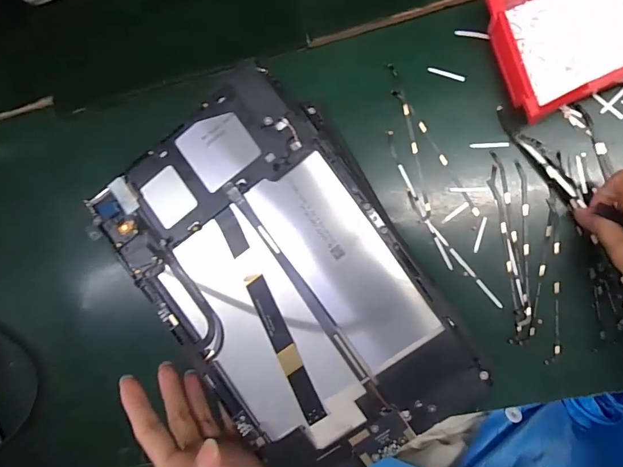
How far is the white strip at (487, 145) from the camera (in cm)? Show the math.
Endpoints: (469, 146), (509, 144)
True size: about 3.5 cm
Apparent size = sqrt((509 - 469)^2 + (146 - 144)^2) = 40 px
Focal length: about 390 px
Depth = focal length * true size / apparent size = 390 * 3.5 / 40 = 34.1 cm
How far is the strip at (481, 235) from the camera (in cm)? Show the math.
Endpoints: (485, 216), (474, 253)
True size: about 3.3 cm
Apparent size = sqrt((485 - 474)^2 + (253 - 216)^2) = 39 px
Depth = focal length * true size / apparent size = 390 * 3.3 / 39 = 33.0 cm
